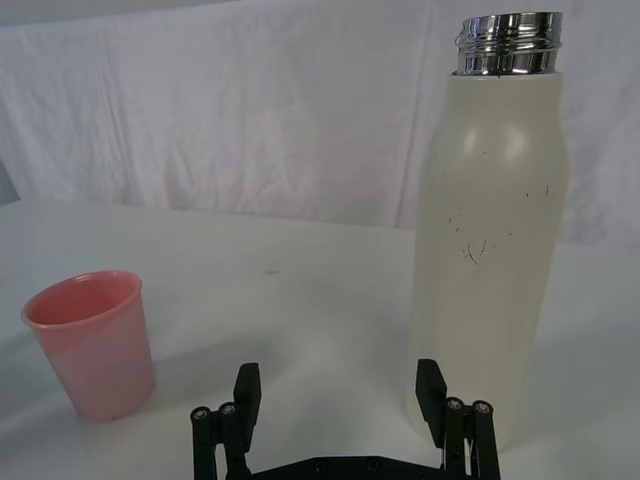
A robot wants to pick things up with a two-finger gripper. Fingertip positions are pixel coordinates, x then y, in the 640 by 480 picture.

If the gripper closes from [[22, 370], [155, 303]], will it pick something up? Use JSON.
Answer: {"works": true}

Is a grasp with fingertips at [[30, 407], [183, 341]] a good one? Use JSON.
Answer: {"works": false, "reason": "slips"}

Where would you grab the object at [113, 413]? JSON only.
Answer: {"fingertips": [[16, 362], [165, 309]]}

